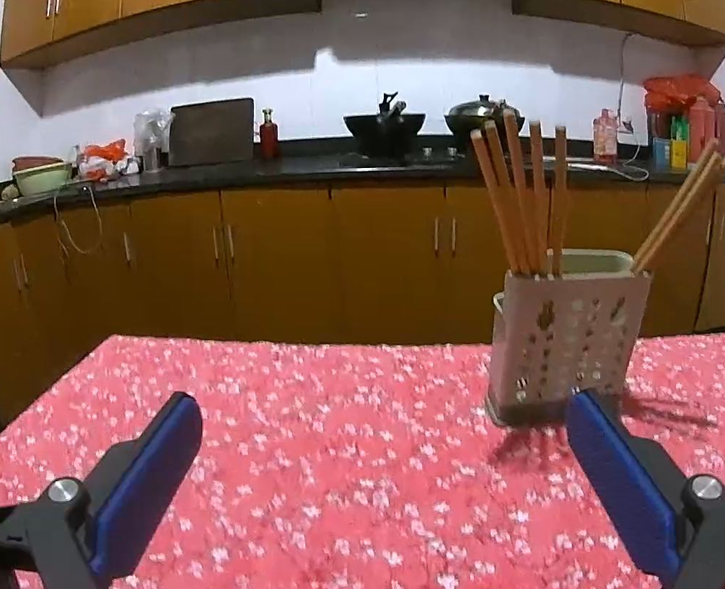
Operator: Let me check the distance from pixel column 60, row 432 to the white wall near column 424, row 47.
(a) 3.3 metres
(b) 1.9 metres
Robot: b
Operator: What distance is the white wall near column 424, row 47 from the camera at?
(a) 1.7 metres
(b) 1.0 metres
(c) 0.6 metres
Robot: a
Operator: What's the depth to pixel column 602, row 127?
(a) 0.9 metres
(b) 1.7 metres
(c) 1.2 metres
Robot: b
Operator: Depth to pixel column 133, row 21, please.
(a) 2.6 metres
(b) 1.4 metres
Robot: b
